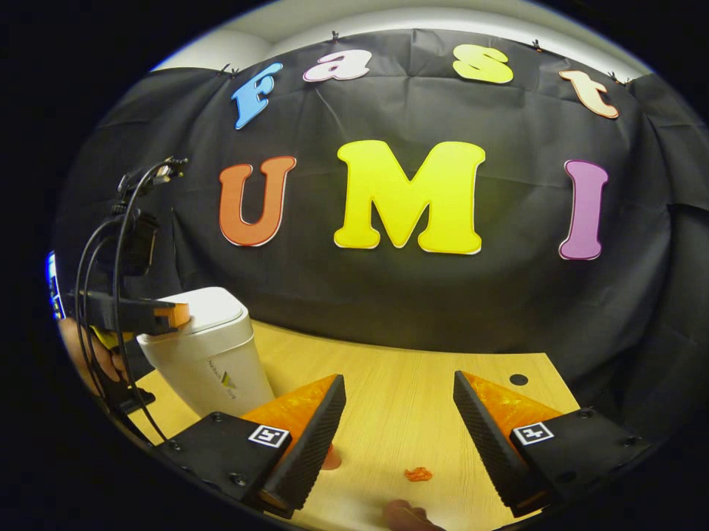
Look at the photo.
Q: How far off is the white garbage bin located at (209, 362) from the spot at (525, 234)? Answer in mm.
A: Approximately 700 millimeters.
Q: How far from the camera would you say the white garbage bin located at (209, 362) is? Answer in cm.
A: Estimated at 27.2 centimeters.
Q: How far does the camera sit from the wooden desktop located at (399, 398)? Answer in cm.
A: Roughly 45.7 centimeters from the viewpoint.
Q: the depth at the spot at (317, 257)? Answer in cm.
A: 64.2 centimeters or so.
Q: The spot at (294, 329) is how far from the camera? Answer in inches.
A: Approximately 29.8 inches.
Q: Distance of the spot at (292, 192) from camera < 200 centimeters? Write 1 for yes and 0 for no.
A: 1
